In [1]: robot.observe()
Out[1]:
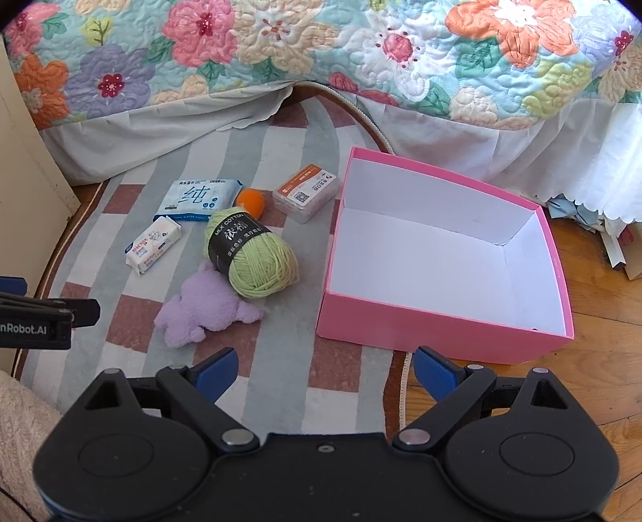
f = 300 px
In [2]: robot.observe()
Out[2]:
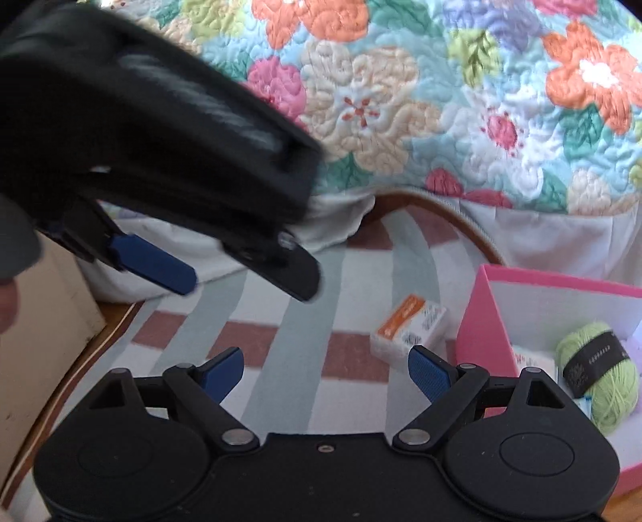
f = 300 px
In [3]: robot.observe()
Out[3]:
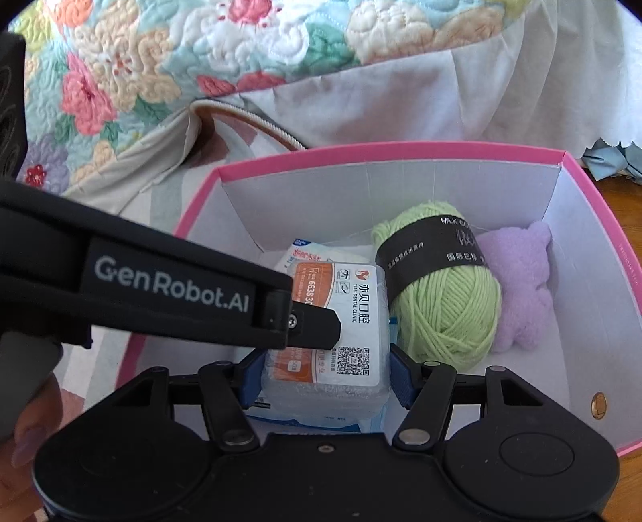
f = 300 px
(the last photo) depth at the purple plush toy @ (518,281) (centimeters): 19.0
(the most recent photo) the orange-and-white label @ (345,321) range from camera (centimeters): 13.2
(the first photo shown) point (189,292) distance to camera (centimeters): 32.2
